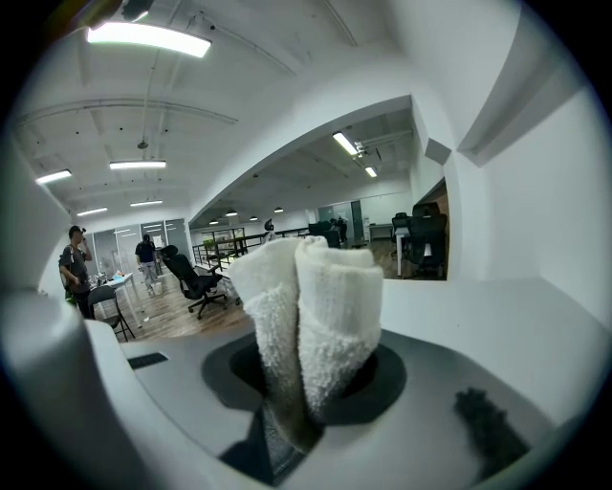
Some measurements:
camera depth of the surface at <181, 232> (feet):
15.9
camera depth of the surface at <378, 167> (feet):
16.0
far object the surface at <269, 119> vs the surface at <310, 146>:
surface at <310, 146>
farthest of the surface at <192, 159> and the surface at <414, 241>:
surface at <192, 159>
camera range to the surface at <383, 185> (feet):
16.2
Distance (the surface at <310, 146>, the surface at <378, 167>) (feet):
9.6
